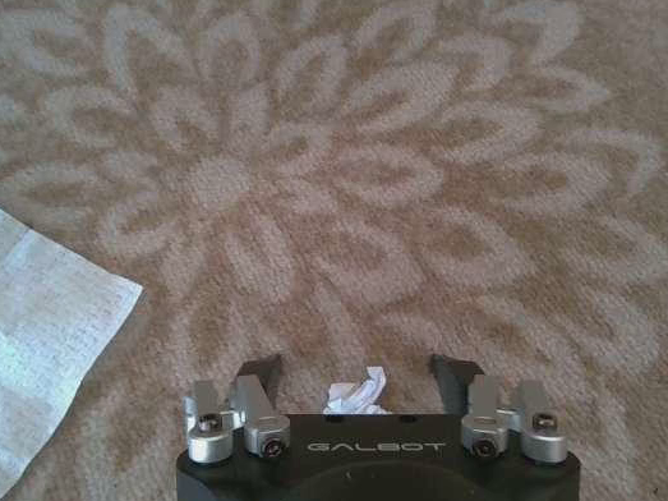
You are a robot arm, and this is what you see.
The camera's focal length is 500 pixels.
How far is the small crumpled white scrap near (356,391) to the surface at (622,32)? 10.6 inches
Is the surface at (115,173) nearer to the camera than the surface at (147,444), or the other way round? the surface at (147,444)
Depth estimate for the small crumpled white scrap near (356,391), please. 8.8 inches
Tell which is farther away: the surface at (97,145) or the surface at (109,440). the surface at (97,145)
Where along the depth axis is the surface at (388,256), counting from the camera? 9.8 inches
